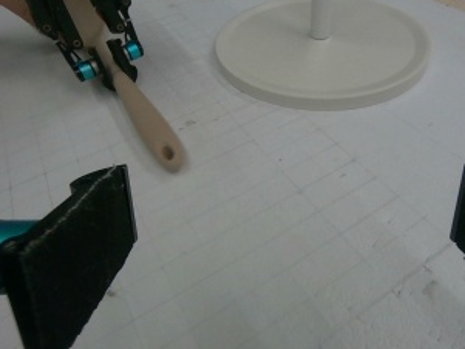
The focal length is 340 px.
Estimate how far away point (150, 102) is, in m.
0.275
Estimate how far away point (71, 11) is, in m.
0.279
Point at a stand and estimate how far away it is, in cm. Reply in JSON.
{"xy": [393, 64], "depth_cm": 29.3}
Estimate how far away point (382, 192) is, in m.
0.213
